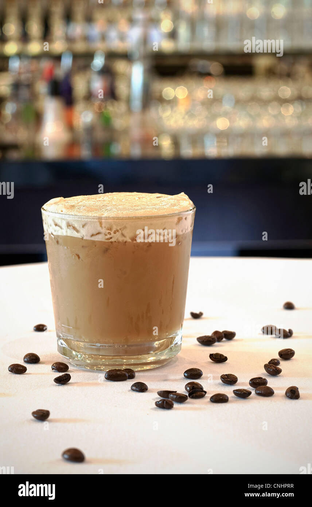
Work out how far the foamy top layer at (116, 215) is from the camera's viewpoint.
50.8cm.
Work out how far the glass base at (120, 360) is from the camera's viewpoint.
52.7cm.
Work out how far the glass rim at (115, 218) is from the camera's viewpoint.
50.8cm.
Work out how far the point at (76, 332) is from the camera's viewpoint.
53.2cm.
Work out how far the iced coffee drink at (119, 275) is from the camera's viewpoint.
52.0cm.
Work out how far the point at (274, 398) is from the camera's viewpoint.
48.4cm.
